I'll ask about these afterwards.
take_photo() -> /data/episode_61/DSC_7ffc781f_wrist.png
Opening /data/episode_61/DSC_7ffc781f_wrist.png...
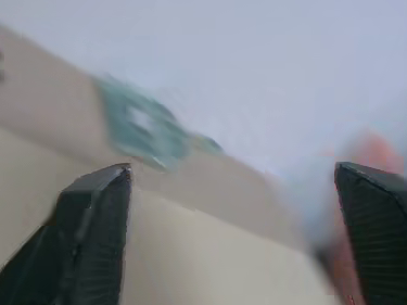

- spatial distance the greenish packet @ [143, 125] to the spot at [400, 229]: 52.6 centimetres.
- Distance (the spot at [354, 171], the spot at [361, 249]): 1.7 centimetres.
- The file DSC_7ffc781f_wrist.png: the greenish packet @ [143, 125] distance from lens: 58.5 centimetres.
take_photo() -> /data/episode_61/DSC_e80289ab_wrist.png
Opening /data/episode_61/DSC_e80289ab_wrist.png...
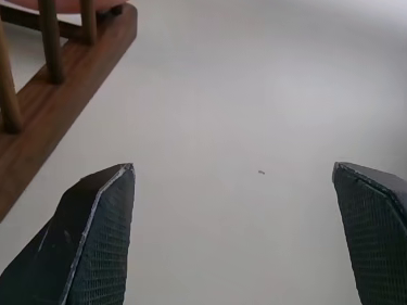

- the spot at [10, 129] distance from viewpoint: 18.1 centimetres.
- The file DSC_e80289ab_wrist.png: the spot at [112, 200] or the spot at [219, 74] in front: The spot at [112, 200].
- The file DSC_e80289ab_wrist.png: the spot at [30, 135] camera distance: 18.6 centimetres.
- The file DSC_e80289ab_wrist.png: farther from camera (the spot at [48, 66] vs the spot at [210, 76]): The spot at [210, 76].
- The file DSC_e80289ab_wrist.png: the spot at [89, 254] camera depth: 6.9 centimetres.
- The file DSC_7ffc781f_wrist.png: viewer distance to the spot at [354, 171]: 9.6 centimetres.
